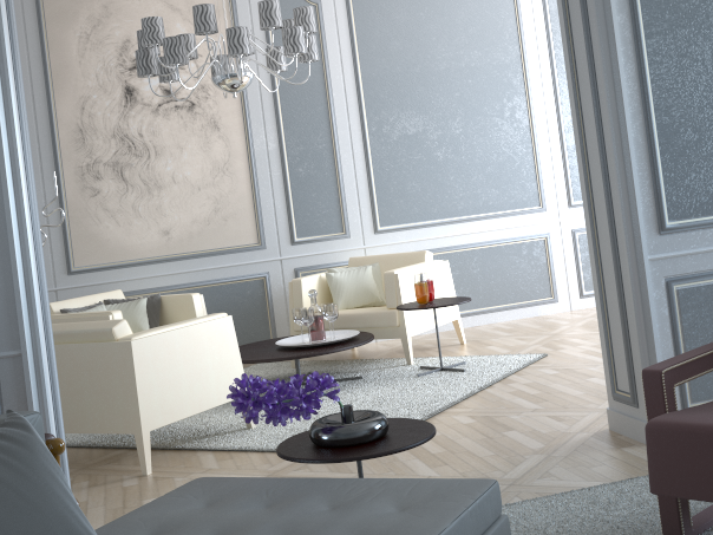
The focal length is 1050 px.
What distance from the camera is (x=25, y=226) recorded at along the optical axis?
3.27m

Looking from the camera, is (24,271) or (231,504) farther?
(24,271)

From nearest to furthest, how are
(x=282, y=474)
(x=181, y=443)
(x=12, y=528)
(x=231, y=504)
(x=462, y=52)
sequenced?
(x=12, y=528)
(x=231, y=504)
(x=282, y=474)
(x=181, y=443)
(x=462, y=52)

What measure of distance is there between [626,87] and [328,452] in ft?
6.10

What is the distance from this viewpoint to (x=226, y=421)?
5.18 metres

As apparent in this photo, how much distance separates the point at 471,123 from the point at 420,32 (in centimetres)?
74

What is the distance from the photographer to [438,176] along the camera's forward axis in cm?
736

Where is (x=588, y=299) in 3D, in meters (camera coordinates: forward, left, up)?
(7.65, -1.69, -0.23)

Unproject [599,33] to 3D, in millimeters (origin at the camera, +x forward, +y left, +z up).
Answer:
(3696, -873, 839)

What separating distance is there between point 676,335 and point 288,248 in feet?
12.3

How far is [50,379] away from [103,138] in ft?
12.2

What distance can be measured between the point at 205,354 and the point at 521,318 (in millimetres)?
3382

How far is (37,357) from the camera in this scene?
329 centimetres

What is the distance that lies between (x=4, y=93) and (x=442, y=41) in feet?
14.9

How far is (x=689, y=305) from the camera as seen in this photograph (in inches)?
149

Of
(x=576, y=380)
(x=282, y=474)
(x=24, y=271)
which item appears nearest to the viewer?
(x=24, y=271)

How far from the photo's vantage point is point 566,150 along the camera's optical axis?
7566 millimetres

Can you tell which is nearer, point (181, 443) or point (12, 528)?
point (12, 528)

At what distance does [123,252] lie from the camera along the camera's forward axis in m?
6.89

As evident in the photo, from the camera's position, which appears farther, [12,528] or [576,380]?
[576,380]

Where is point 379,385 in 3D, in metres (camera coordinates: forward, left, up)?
(5.58, -0.12, -0.62)

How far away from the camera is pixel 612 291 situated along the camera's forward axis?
3.90 m

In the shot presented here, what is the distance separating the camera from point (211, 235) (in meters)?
7.01
